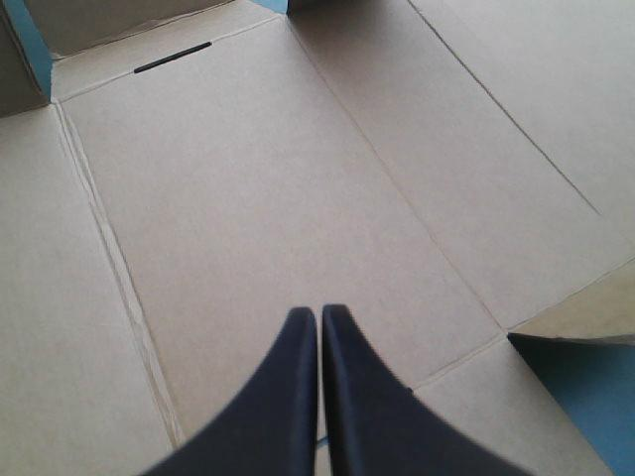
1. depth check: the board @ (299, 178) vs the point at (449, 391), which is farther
the board @ (299, 178)
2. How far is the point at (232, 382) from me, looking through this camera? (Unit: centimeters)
Looks like 26.2 centimeters.
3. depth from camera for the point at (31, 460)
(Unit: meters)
Approximately 0.243 meters.
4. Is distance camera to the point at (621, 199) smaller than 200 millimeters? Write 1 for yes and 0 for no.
0
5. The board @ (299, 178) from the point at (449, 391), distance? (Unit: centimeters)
Around 16.4 centimeters, point to point.
